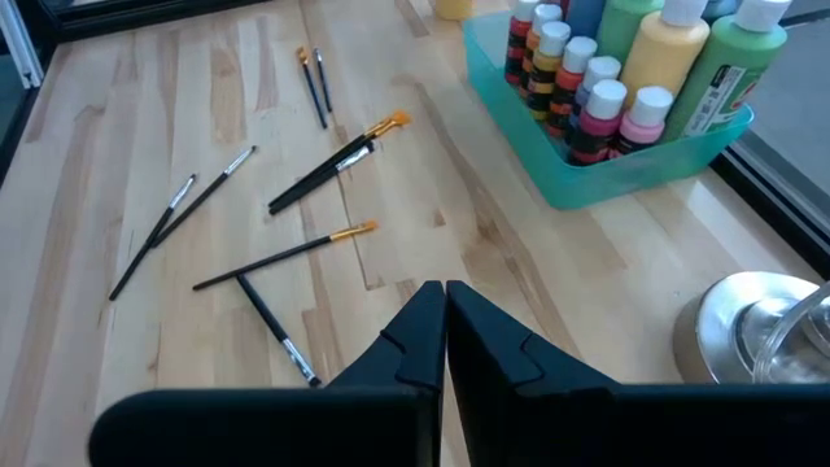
A ruler laid along the pink bottle located at (641, 127) would read about 2.1 inches.
The pink bottle located at (641, 127) has a width of 1.3 inches.
Seen from the camera, the green tray lies at a depth of 14.3 inches.
